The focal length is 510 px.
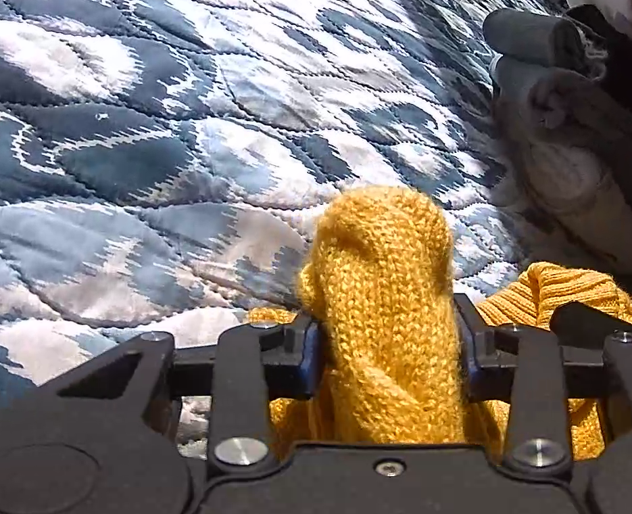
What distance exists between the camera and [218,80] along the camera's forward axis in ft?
0.74

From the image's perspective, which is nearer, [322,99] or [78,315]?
[78,315]

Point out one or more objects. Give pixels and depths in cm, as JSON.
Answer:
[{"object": "yellow knitted sweater", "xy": [389, 293], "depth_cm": 11.3}]

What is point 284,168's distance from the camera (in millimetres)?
225

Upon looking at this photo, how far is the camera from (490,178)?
13.49 inches

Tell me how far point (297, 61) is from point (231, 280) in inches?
5.91

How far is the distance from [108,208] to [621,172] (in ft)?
1.24

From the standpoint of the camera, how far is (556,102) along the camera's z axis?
1.072 feet

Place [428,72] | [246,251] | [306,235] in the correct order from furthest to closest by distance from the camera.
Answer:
[428,72] > [306,235] > [246,251]

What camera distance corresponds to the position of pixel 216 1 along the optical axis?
10.01 inches

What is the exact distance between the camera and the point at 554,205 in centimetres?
34.9

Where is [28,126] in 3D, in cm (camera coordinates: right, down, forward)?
(-10.8, -4.3, 15.9)

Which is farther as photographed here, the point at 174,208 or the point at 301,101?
the point at 301,101

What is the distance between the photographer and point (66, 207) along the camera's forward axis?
15.5cm

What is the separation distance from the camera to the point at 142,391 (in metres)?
0.08

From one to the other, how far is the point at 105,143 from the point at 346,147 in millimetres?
129

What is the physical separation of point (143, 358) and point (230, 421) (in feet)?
0.09

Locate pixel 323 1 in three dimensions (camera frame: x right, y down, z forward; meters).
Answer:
(0.001, -0.179, 0.325)
